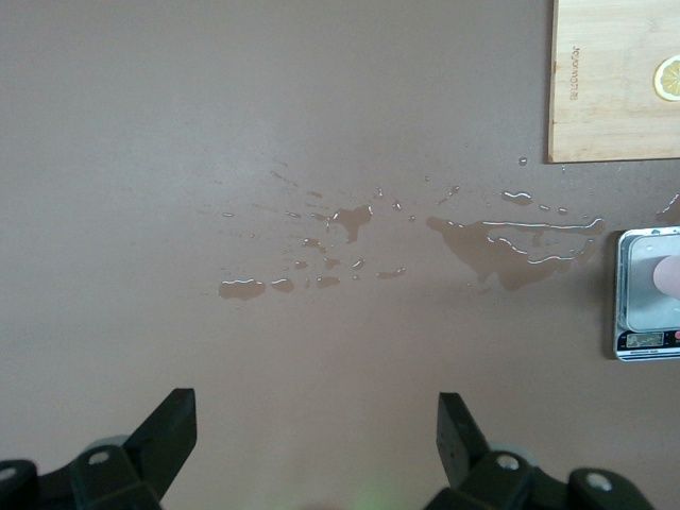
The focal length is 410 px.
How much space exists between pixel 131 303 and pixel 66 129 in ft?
0.901

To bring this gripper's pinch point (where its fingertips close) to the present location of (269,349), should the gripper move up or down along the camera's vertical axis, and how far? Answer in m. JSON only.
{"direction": "down", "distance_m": 0.080}

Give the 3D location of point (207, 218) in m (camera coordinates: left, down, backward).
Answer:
(0.205, -0.062, -0.621)

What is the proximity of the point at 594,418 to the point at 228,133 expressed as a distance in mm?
731

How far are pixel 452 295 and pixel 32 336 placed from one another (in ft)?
2.206

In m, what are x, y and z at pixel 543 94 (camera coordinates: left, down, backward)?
(-0.285, -0.236, -0.581)

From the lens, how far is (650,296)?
1.944ft

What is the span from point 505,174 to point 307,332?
0.382 metres

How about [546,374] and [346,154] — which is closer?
[346,154]

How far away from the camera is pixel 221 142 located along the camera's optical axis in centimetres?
60.1

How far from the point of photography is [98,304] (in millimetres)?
647

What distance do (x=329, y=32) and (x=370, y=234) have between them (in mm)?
290

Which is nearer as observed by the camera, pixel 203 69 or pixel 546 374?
pixel 203 69

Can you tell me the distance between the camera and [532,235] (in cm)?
61.7

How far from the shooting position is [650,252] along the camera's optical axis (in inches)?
22.90

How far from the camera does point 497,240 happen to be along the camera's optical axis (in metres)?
0.620

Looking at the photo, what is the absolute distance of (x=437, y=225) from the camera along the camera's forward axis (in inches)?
24.31

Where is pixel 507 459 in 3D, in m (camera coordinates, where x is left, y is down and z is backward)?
(-0.042, 0.051, -0.104)

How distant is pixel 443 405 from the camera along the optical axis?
0.458ft

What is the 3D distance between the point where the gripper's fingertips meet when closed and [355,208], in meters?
0.472

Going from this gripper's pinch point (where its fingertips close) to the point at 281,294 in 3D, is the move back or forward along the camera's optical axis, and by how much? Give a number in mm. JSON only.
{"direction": "forward", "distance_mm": 476}

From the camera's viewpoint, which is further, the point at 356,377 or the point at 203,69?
the point at 356,377

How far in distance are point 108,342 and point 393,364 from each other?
18.07 inches

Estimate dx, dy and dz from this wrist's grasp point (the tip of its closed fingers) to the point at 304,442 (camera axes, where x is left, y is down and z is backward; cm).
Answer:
(5.4, 24.2, -51.9)

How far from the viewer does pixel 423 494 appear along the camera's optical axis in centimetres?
69.5
